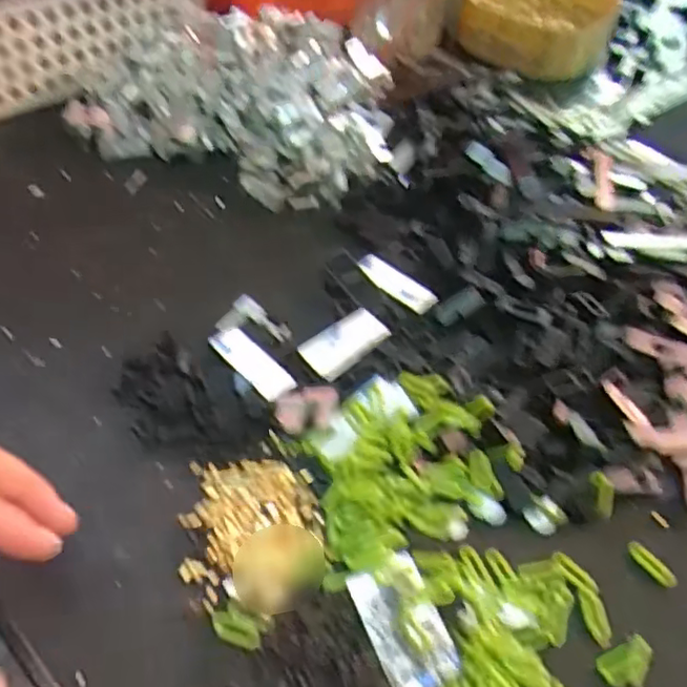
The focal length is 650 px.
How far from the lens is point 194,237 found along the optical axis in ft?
1.470

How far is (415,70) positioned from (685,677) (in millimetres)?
486

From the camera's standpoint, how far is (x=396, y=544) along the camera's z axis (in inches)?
11.85

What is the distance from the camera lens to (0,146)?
485mm

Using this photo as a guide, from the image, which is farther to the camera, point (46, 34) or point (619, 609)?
point (46, 34)

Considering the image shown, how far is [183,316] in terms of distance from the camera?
1.278ft

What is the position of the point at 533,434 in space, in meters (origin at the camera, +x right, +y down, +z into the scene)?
(0.099, 0.047, 0.341)

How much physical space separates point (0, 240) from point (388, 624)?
34.9 centimetres

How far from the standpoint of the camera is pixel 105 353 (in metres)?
0.375

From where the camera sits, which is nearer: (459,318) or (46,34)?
(459,318)

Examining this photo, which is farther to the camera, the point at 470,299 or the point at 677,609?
the point at 470,299

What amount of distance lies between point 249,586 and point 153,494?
0.069 meters

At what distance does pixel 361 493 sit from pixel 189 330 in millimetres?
146

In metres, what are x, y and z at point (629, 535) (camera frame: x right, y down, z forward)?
(0.140, 0.094, 0.319)

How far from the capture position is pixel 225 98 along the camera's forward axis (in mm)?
491

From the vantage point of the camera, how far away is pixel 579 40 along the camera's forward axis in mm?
614

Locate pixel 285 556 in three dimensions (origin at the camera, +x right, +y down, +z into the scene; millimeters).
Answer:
(-26, 96, 296)

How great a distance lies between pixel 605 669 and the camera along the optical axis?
0.277 meters

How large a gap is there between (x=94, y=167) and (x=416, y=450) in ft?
1.058

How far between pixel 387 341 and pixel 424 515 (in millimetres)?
107

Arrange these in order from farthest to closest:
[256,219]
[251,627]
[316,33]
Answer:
[316,33] → [256,219] → [251,627]

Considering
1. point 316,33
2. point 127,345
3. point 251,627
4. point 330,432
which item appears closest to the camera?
point 251,627

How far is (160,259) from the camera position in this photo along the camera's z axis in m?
0.431
